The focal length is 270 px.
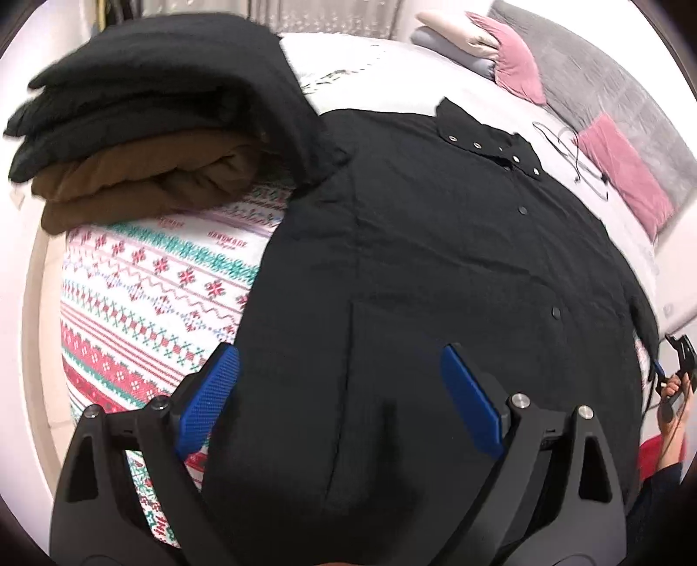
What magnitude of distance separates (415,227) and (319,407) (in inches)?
6.83

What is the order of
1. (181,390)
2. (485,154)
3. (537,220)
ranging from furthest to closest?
(485,154) > (537,220) > (181,390)

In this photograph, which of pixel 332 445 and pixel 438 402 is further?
pixel 438 402

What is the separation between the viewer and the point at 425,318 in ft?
0.637

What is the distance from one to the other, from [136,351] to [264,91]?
0.210 metres

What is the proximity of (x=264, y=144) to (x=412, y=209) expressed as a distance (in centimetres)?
15.2

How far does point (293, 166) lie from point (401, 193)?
110 mm

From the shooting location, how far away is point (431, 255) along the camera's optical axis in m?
0.226

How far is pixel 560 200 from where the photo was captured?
13.25 inches

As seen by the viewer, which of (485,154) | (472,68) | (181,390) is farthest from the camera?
(472,68)

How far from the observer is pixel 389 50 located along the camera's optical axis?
0.826 meters

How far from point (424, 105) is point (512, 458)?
65.2 centimetres

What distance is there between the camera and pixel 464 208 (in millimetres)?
271

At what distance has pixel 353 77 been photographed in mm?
534

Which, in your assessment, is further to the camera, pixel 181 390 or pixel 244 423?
pixel 244 423

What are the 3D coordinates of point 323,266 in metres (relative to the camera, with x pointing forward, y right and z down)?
(0.201, -0.011, -0.006)

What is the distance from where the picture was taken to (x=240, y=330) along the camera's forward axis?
0.168 m

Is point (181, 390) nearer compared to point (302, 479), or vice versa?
point (181, 390)

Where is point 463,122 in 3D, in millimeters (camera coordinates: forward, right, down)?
(387, 224, -271)

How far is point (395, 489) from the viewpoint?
0.408 ft

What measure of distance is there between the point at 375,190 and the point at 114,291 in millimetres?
255

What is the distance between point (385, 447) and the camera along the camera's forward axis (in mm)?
140

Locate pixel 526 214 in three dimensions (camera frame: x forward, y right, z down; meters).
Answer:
(0.297, 0.260, -0.082)
